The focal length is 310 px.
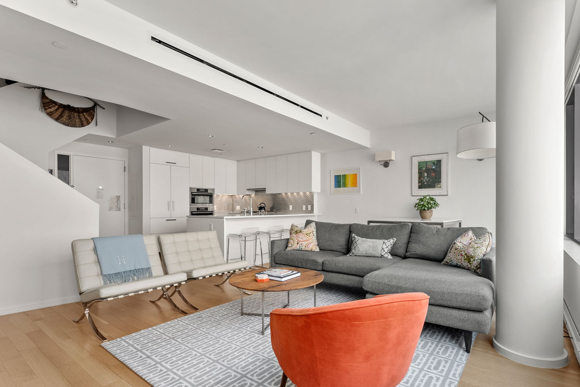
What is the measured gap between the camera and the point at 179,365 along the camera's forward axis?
7.31 feet

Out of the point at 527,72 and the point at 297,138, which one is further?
the point at 297,138

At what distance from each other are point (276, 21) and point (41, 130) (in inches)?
183

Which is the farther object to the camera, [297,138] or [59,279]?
[297,138]

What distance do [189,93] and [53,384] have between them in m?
2.99

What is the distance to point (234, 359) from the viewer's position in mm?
2288

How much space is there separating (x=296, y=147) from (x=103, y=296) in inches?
191

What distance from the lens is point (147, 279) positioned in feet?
10.5

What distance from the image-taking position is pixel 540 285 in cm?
203

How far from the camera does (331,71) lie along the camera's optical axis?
3954mm

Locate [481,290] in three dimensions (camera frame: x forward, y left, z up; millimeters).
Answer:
(2301, -1529, -781)

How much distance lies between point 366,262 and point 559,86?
7.78ft

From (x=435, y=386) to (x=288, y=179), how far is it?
6.12m

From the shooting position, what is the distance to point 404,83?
13.9 feet

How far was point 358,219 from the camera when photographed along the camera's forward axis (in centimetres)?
691

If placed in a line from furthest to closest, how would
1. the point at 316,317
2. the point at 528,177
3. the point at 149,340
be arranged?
1. the point at 149,340
2. the point at 528,177
3. the point at 316,317

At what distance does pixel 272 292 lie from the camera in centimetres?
413

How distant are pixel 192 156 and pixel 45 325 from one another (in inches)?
197

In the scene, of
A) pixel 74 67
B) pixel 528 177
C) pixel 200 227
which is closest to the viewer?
pixel 528 177

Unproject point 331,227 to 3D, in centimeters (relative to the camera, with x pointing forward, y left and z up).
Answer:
(460, -64, -52)

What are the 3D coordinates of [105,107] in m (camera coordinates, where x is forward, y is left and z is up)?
(6.13, 3.39, 1.59)

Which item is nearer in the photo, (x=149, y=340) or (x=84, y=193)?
(x=149, y=340)

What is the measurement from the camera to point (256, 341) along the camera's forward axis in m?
2.57
